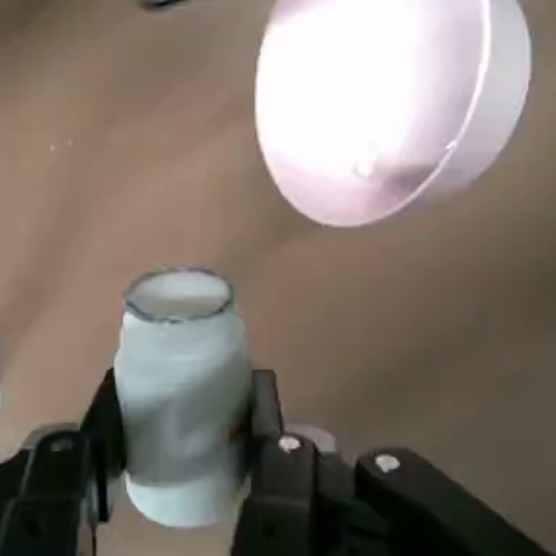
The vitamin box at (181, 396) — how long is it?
Maybe 2.4 inches.
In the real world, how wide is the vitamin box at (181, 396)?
Maybe 1.2 inches.
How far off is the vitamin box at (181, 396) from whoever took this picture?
Its depth is about 4.9 inches.
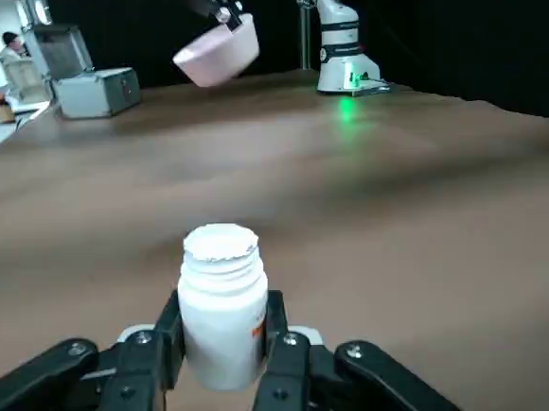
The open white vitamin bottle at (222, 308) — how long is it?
Maybe 2.4 inches.
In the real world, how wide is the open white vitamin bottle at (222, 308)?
Maybe 1.2 inches.
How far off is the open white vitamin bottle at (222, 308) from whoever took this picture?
Its depth is about 4.8 inches.
